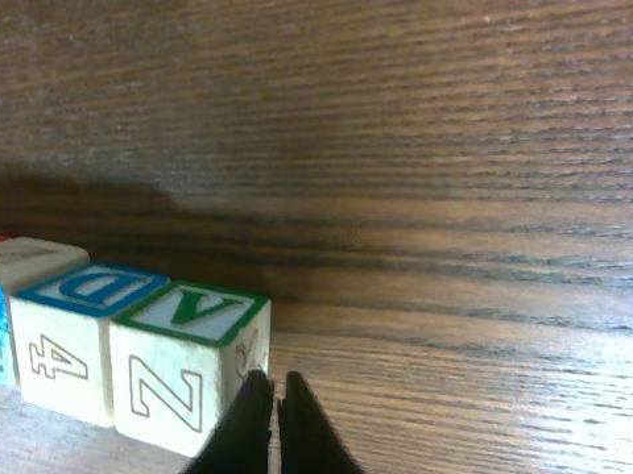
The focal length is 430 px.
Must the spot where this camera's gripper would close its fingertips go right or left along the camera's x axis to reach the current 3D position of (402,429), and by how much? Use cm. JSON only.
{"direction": "right", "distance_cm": 3.2}

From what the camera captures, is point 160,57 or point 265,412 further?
point 160,57

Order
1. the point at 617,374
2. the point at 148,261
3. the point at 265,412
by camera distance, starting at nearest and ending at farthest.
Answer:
1. the point at 265,412
2. the point at 617,374
3. the point at 148,261

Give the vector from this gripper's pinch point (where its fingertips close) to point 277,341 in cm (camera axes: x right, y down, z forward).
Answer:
(-0.1, -0.6, 2.3)

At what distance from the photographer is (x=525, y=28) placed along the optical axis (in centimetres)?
8.7

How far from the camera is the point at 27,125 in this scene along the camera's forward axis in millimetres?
121

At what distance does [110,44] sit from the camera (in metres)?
0.11

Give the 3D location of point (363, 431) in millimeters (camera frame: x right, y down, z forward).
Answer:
(12, 52, 117)

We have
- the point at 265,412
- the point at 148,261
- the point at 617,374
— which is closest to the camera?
the point at 265,412

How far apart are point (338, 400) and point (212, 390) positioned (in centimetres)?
4.1

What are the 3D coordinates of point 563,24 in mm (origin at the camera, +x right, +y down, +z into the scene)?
(47, -41, 86)

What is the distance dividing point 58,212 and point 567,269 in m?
0.14

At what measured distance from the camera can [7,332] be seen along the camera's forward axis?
3.86 inches

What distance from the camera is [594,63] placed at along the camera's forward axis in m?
0.09

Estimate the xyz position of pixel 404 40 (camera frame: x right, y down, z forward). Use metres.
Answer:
(0.018, -0.042, 0.092)

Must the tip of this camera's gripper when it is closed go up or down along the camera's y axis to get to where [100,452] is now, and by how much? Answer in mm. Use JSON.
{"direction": "down", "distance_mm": 43}

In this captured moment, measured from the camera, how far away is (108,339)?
0.308 feet

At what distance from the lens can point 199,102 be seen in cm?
10.6

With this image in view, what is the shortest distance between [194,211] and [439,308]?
67 mm

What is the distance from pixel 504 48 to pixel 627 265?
0.166 feet

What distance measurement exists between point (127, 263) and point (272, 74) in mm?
70

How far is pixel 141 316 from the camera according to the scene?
0.10 m

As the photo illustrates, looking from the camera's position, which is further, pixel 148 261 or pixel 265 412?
pixel 148 261

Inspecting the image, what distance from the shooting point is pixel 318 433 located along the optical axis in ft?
0.21

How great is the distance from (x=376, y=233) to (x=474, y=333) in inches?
1.28

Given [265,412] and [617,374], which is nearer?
[265,412]

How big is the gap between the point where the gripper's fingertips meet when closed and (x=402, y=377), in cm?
3.5
